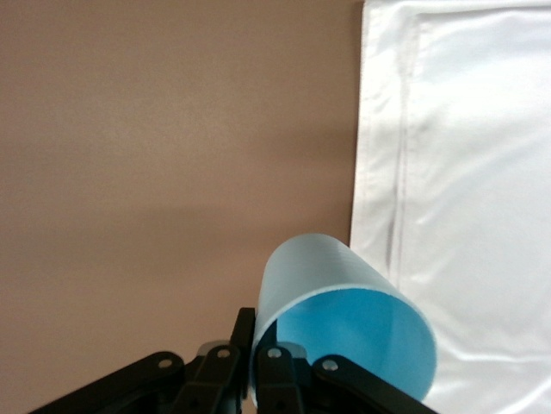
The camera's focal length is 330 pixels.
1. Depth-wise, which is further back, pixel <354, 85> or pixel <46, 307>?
pixel <46, 307>
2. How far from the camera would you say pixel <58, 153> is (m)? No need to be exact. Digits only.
0.33
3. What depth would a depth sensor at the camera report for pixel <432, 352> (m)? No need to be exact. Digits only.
0.14
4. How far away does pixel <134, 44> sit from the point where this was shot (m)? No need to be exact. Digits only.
0.30
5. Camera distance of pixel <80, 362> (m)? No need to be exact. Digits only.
0.38
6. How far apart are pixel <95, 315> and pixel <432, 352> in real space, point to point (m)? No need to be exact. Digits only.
0.36
